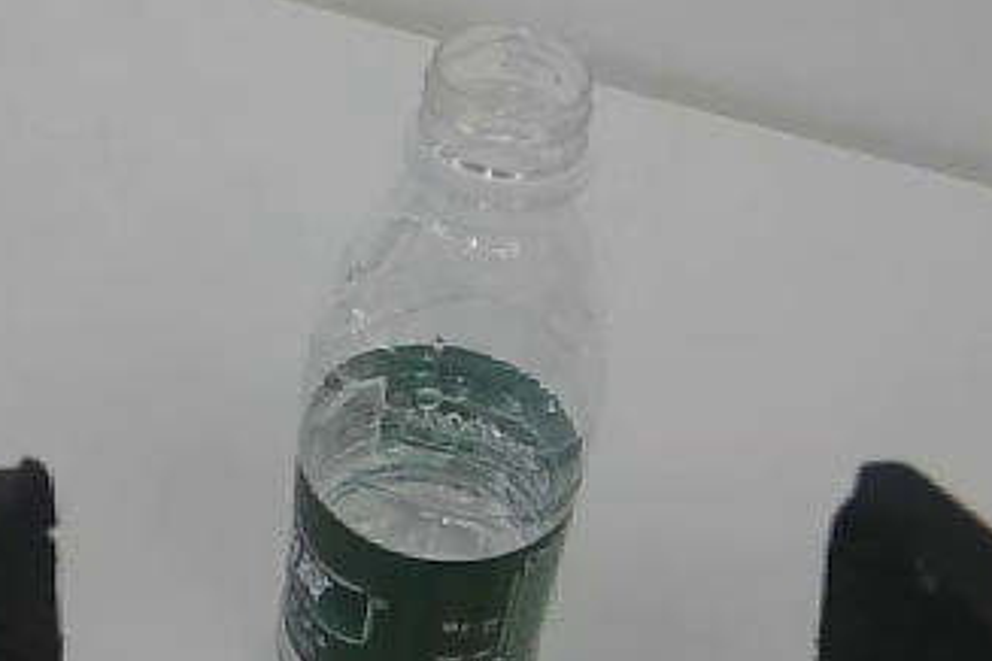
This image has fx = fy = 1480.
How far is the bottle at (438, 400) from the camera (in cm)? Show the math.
True size ≈ 5.7 cm
Edge pixels: (304, 386), (593, 418)
Apparent size = √((593 - 304)² + (418 - 386)²) = 291 px
Depth = focal length × true size / apparent size = 1480 × 5.7 / 291 = 29.0 cm
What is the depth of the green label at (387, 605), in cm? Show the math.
True size ≈ 5.5 cm
Edge pixels: (286, 585), (539, 635)
Apparent size = √((539 - 286)² + (635 - 585)²) = 258 px
Depth = focal length × true size / apparent size = 1480 × 5.5 / 258 = 31.6 cm
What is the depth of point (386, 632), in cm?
29.9
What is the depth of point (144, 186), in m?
0.488
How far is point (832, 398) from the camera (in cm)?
45.2
